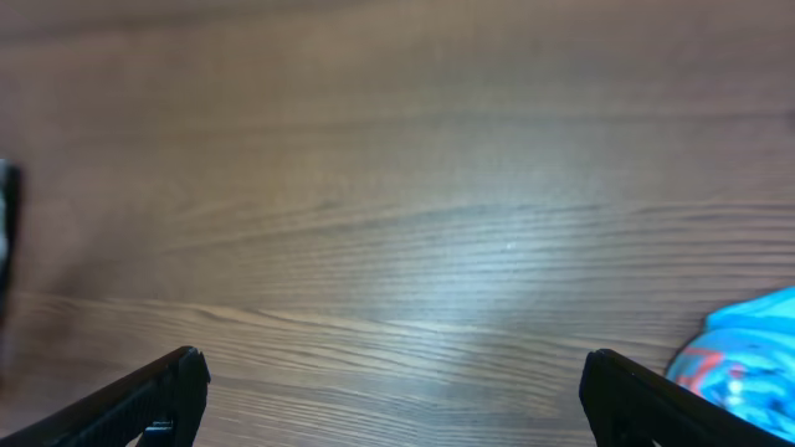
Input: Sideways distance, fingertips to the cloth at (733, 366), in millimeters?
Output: From here, 245 mm right.
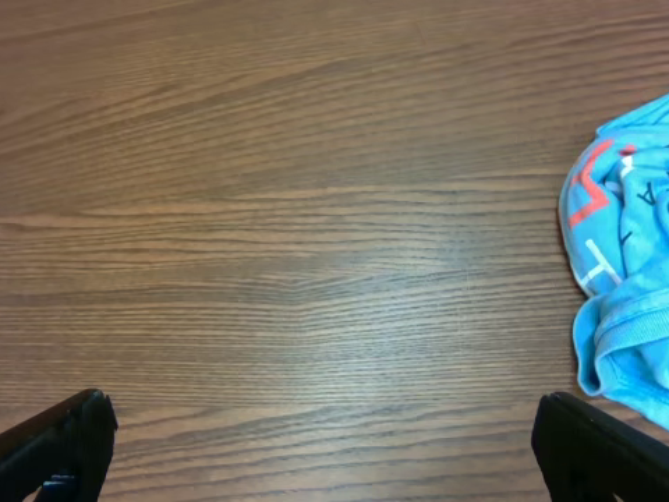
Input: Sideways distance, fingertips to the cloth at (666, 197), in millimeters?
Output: From here, 191 mm right.
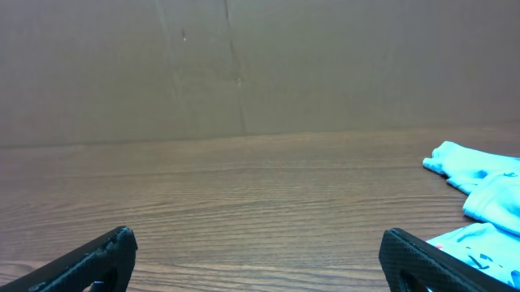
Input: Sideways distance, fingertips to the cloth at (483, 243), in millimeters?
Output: From here, 246 mm right.
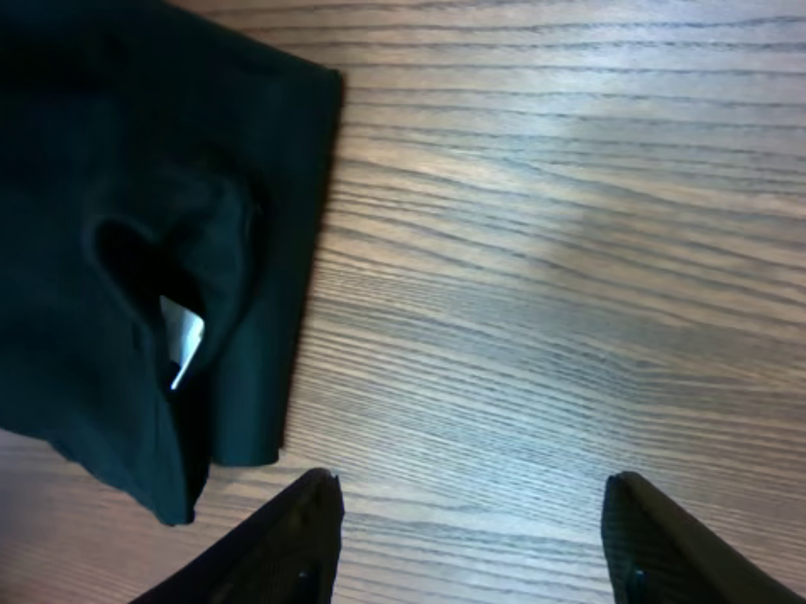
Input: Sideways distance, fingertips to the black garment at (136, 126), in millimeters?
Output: From here, 143 mm left.
